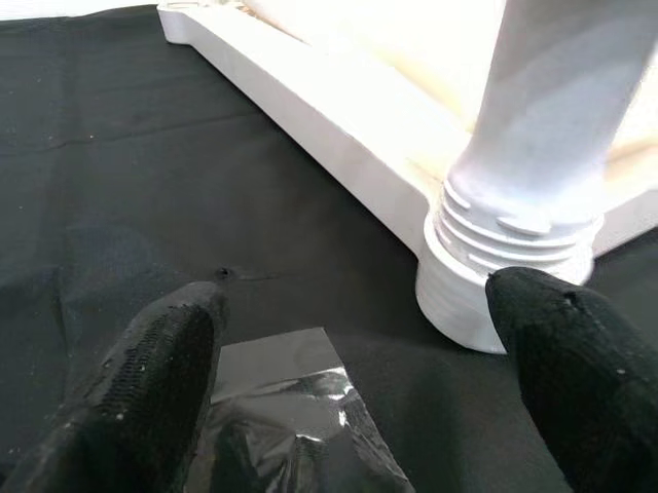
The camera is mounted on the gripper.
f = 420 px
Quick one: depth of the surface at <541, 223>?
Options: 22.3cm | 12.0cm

12.0cm

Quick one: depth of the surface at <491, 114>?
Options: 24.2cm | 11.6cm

11.6cm

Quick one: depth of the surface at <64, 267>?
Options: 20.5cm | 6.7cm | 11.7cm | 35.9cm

20.5cm

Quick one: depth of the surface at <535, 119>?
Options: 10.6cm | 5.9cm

10.6cm

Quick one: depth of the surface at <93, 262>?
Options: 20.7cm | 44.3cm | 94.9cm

20.7cm

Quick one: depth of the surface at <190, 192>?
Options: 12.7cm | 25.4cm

25.4cm

